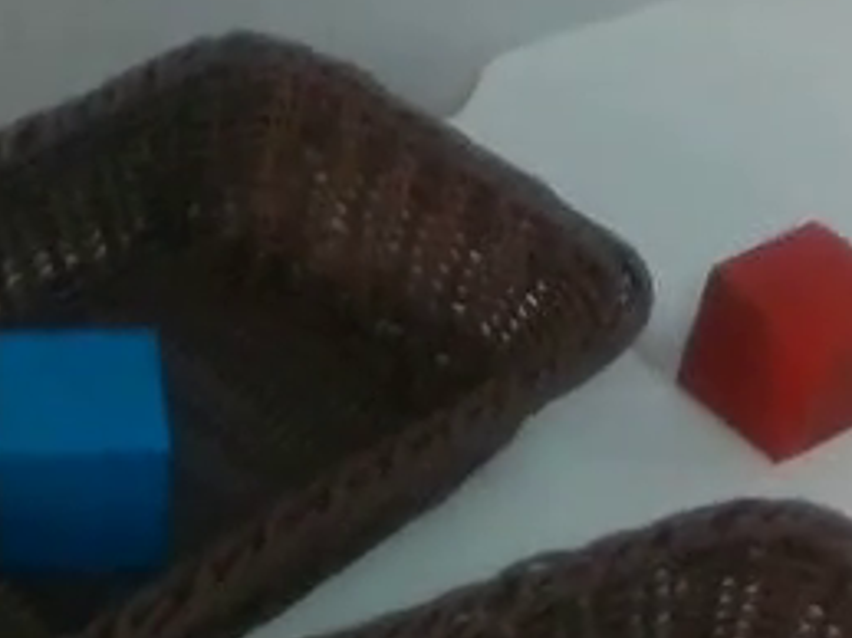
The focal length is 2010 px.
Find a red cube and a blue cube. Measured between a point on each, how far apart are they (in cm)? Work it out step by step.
Red cube: pixel (801, 337), depth ≈ 63.1 cm
Blue cube: pixel (77, 412), depth ≈ 55.9 cm
Gap across the image ≈ 22.4 cm
Depth gap = 63.1 − 55.9 = 7.2 cm
Straight-line distance = √(gap across the image² + depth gap²) = √(22.4² + 7.2²) = 23.5 cm
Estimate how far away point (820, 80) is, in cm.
81.3
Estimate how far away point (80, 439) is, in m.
0.552
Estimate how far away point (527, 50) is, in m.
0.816
